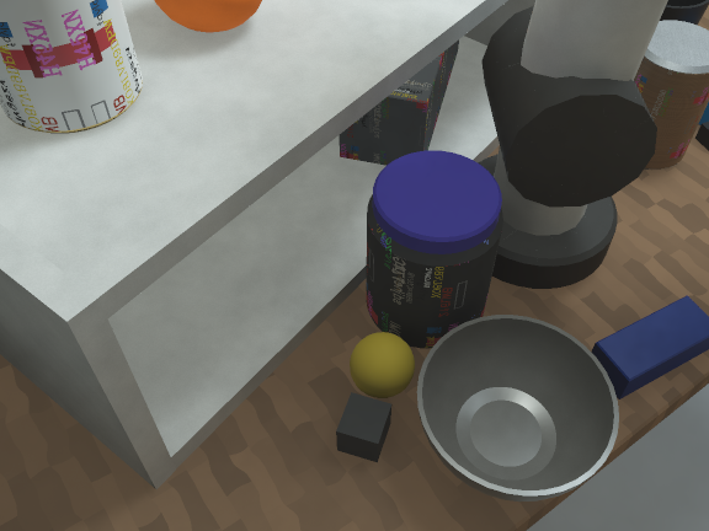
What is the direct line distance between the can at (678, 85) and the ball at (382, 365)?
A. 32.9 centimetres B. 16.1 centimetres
A

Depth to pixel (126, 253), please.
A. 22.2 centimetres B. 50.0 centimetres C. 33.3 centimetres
C

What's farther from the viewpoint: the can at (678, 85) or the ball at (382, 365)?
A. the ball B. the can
B

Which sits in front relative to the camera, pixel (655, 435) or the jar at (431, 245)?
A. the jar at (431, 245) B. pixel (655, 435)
A

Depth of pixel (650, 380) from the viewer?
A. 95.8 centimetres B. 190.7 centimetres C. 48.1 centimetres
C

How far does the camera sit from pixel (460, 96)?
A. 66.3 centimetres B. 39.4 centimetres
A

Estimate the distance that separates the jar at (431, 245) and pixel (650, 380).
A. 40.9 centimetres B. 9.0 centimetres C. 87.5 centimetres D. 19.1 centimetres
D

